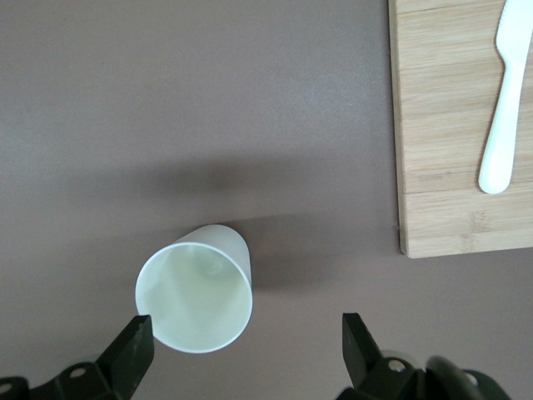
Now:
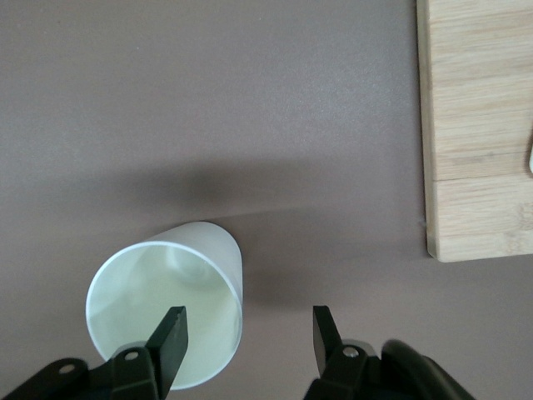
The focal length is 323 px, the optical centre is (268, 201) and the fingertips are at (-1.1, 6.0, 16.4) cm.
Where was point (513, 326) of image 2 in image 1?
[468, 309]
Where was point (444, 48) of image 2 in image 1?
[411, 89]
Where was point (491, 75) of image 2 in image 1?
[448, 111]
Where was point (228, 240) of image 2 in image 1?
[239, 240]
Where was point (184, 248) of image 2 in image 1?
[206, 246]
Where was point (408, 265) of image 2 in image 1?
[384, 260]
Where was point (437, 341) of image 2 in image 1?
[406, 322]
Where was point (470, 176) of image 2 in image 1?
[433, 189]
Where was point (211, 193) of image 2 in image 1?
[224, 190]
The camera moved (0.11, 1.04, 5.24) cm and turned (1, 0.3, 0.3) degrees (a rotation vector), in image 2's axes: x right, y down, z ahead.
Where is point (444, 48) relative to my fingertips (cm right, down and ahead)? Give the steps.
In image 1: (411, 89)
Lens distortion: small
Without the rotation = (411, 89) rotated by (-1, -0.3, -0.3) degrees = (408, 95)
Parallax in y = 95 − 48 = 47 px
Pixels from centre = 95 − 201 = -106 px
Depth = (focal length × move down − pixels from centre × move ahead) / parallax = (323 × 1.04 − (-106) × 5.24) / 47 = (335.92 − (-555.44)) / 47 = 891.36 / 47 = 19.0 cm
Right of the camera ≈ 10.5 cm
Down from the camera ≈ -9.1 cm
Offset = (right, down, depth) − fingertips = (10.5, -9.1, 19.0) − (-1.1, 6.0, 16.4) = (11.6, -15.1, 2.6) cm
Would closing now pinch that exact spot? no
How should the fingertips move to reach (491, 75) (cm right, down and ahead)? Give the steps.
In image 1: (448, 111)
Lens distortion: small
Without the rotation = (448, 111) rotated by (-1, -0.3, -0.3) degrees = (444, 116)
Parallax in x = 444 − 491 = -47 px
Pixels from centre = 444 − 268 = 176 px
Depth = (focal length × move right − pixels from centre × move ahead) / parallax = (323 × 0.11 − 176 × 5.24) / (-47) = (35.53 − 922.24) / (-47) = -886.71 / (-47) = 18.9 cm
Right of the camera ≈ 13.2 cm
Down from the camera ≈ -7.5 cm
Offset = (right, down, depth) − fingertips = (13.2, -7.5, 18.9) − (-1.1, 6.0, 16.4) = (14.3, -13.5, 2.5) cm
Would closing now pinch that exact spot? no
